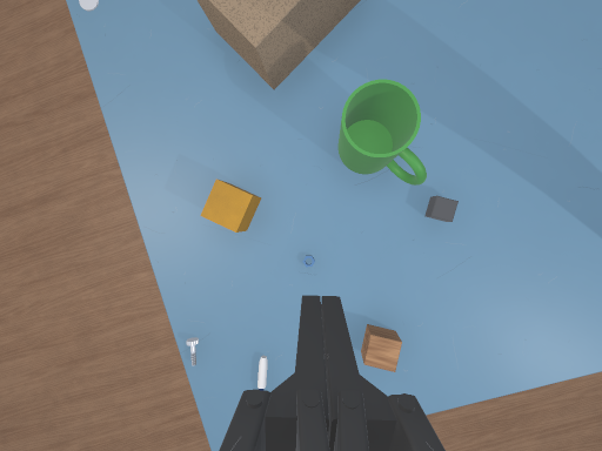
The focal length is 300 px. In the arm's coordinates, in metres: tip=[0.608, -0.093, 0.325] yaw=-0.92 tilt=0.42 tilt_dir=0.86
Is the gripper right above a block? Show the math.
Block: pixel (381, 348)
Spot straight below the gripper: (325, 250)
Gap right in the image: about 0.064 m
Gap up in the image: about -0.100 m
Image right, in the arm's axes = (cos(yaw), sin(yaw)) = (cos(-0.92), sin(-0.92)) = (0.606, -0.796)
Image up, in the arm's axes = (-sin(yaw), cos(yaw)) = (0.796, 0.606)
Move = gap right * image right + gap up * image up = 0.064 * (0.606, -0.796) + (-0.100) * (0.796, 0.606) = (-0.041, -0.112) m
Goal = tip + move = (0.608, -0.093) + (-0.041, -0.112) = (0.567, -0.205) m
Length of the move = sqrt((-0.041)^2 + (-0.112)^2) = 0.119 m
Lined up (within 0.02 m)? 0.119 >= 0.02, so no
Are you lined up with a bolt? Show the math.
Bolt: pixel (192, 345)
Spot straight below the gripper: (325, 250)
Gap right in the image: about -0.161 m
Gap up in the image: about -0.124 m
Image right, in the arm's axes = (cos(yaw), sin(yaw)) = (cos(-0.92), sin(-0.92)) = (0.606, -0.796)
Image up, in the arm's axes = (-sin(yaw), cos(yaw)) = (0.796, 0.606)
Move = gap right * image right + gap up * image up = -0.161 * (0.606, -0.796) + (-0.124) * (0.796, 0.606) = (-0.196, 0.053) m
Goal = tip + move = (0.608, -0.093) + (-0.196, 0.053) = (0.412, -0.040) m
Length of the move = sqrt((-0.196)^2 + 0.053^2) = 0.203 m
Lined up (within 0.02 m)? 0.203 >= 0.02, so no
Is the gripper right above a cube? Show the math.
Cube: pixel (231, 207)
Spot straight below the gripper: (325, 250)
Gap right in the image: about -0.104 m
Gap up in the image: about 0.049 m
Image right, in the arm's axes = (cos(yaw), sin(yaw)) = (cos(-0.92), sin(-0.92)) = (0.606, -0.796)
Image up, in the arm's axes = (-sin(yaw), cos(yaw)) = (0.796, 0.606)
Move = gap right * image right + gap up * image up = -0.104 * (0.606, -0.796) + 0.049 * (0.796, 0.606) = (-0.024, 0.112) m
Goal = tip + move = (0.608, -0.093) + (-0.024, 0.112) = (0.584, 0.019) m
Length of the move = sqrt((-0.024)^2 + 0.112^2) = 0.115 m
Lined up (within 0.02 m)? 0.115 >= 0.02, so no
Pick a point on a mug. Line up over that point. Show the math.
Mug: pixel (381, 130)
Spot straight below the gripper: (325, 250)
Gap right in the image: about 0.061 m
Gap up in the image: about 0.142 m
Image right, in the arm's axes = (cos(yaw), sin(yaw)) = (cos(-0.92), sin(-0.92)) = (0.606, -0.796)
Image up, in the arm's axes = (-sin(yaw), cos(yaw)) = (0.796, 0.606)
Move = gap right * image right + gap up * image up = 0.061 * (0.606, -0.796) + 0.142 * (0.796, 0.606) = (0.150, 0.037) m
Goal = tip + move = (0.608, -0.093) + (0.150, 0.037) = (0.758, -0.056) m
Length of the move = sqrt(0.150^2 + 0.037^2) = 0.154 m
Lined up to begin with (within 0.02 m)? 0.154 >= 0.02, so no
